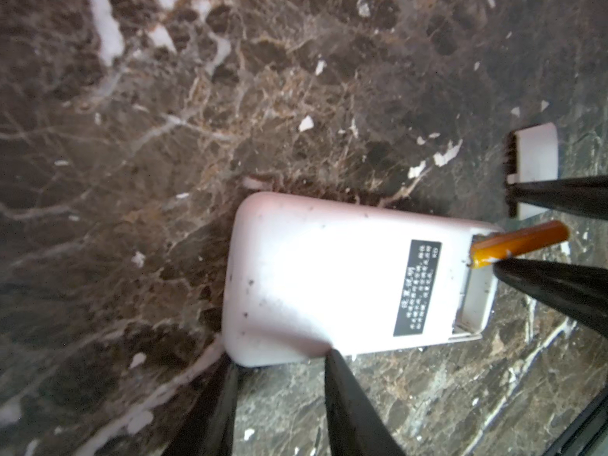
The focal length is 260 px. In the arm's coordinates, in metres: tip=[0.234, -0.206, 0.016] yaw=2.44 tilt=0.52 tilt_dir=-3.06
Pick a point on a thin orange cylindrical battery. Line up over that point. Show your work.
Thin orange cylindrical battery: at (505, 246)
Going straight down, the gripper lands at: (275, 366)
Error right in the image: about 0.104 m
Error up in the image: about 0.035 m
Image right, in the arm's axes = (cos(yaw), sin(yaw)) = (cos(2.44), sin(2.44)) = (-0.764, 0.645)
Image up, in the arm's axes = (-sin(yaw), cos(yaw)) = (-0.645, -0.764)
Move = error right * image right + error up * image up = 0.104 * (-0.764, 0.645) + 0.035 * (-0.645, -0.764) = (-0.102, 0.040) m
Goal = tip + move = (0.234, -0.206) + (-0.102, 0.040) = (0.132, -0.166) m
Length of the move = sqrt((-0.102)^2 + 0.040^2) = 0.110 m
Lined up already (within 0.02 m)? 0.110 >= 0.02, so no
